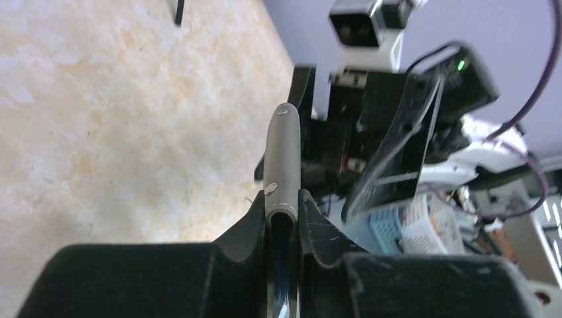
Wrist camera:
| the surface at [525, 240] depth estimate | 0.85 meters. |
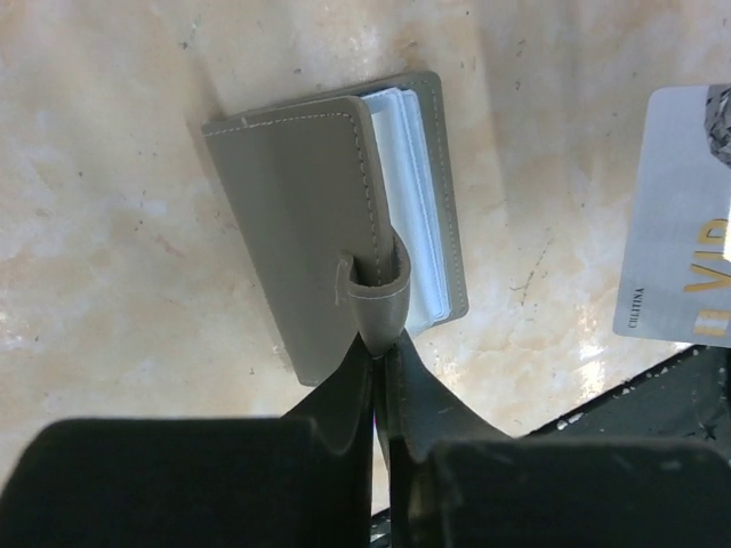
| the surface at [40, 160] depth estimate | 0.15 meters. |
